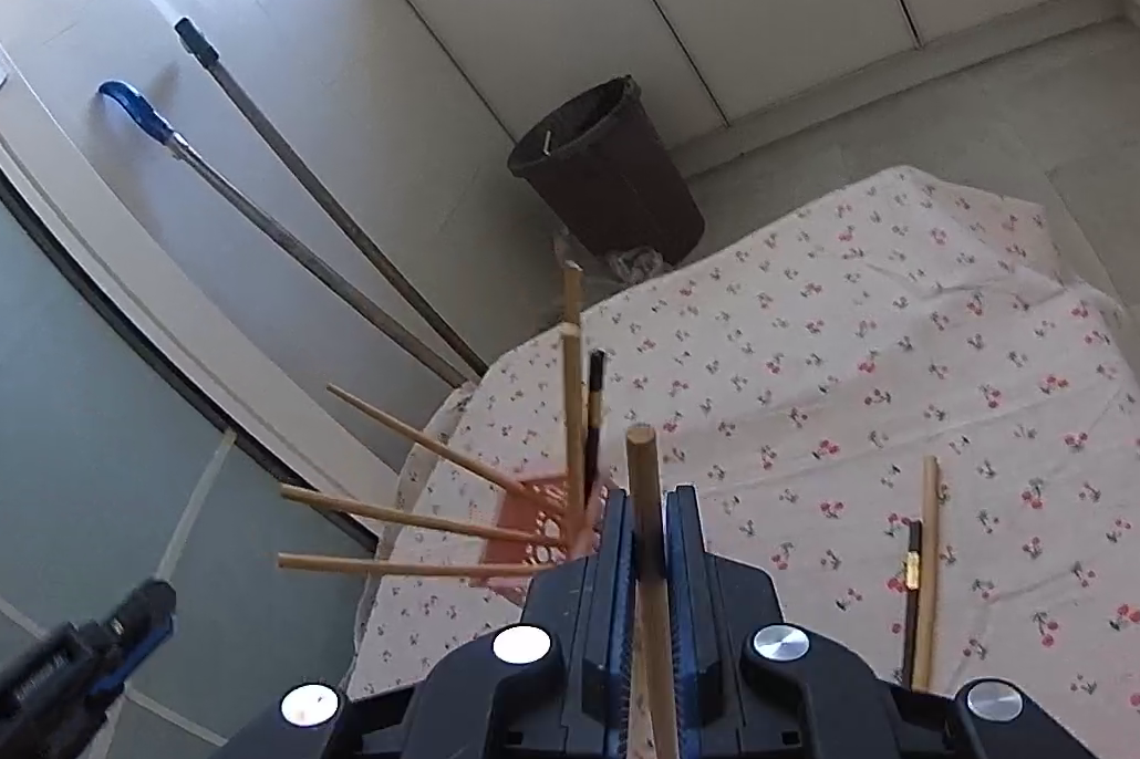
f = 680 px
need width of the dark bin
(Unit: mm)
214 millimetres
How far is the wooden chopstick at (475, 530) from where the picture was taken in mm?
370 millimetres
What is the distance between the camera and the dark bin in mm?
1053 millimetres
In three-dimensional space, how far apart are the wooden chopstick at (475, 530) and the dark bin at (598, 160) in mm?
790 millimetres
